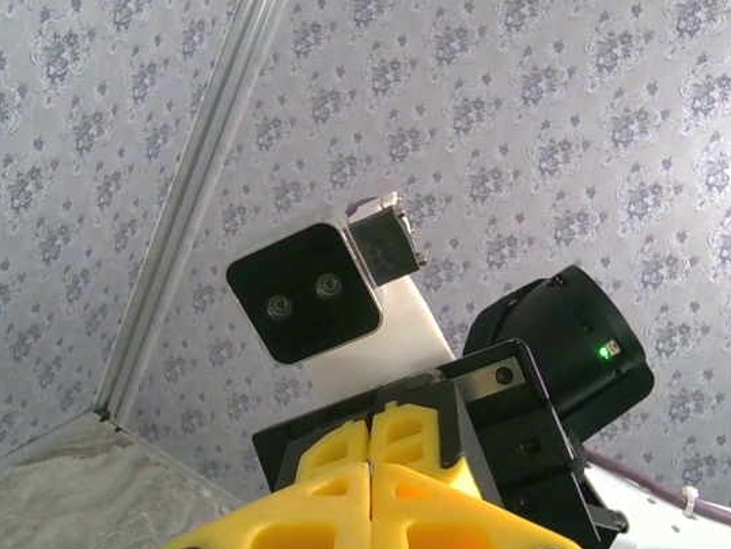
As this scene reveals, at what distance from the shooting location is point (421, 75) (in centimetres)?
67.0

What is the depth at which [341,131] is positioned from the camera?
0.706 m

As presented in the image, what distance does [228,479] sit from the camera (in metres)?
0.835

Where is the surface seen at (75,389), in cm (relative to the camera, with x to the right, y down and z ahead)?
(-42.1, 16.6, 75.9)

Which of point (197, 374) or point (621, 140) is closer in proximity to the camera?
point (621, 140)

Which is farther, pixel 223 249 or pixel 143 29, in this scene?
pixel 223 249

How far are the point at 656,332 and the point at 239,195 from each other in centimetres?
57.5

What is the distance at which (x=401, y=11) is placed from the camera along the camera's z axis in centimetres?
66.4

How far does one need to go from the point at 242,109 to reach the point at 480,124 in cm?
31.8

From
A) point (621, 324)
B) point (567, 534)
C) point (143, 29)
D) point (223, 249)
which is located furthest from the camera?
point (223, 249)

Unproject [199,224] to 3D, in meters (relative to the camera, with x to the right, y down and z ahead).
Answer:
(-0.241, -0.071, 0.773)

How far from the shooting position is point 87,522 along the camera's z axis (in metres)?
0.619

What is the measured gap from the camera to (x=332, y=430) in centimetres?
16.2

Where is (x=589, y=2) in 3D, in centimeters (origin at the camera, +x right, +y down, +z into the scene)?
(25.3, -30.9, 61.2)

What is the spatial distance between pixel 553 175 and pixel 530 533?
2.096ft

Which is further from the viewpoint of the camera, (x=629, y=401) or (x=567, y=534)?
(x=629, y=401)

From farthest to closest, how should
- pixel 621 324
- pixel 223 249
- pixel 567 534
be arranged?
pixel 223 249 > pixel 621 324 > pixel 567 534

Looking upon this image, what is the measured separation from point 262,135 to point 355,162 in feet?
0.444

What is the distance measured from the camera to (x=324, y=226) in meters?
0.163

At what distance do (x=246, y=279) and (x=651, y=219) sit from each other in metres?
0.600

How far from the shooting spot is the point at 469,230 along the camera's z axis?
0.686 meters

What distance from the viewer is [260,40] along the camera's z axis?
70.1 centimetres

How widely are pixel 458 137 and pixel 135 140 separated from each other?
388 millimetres
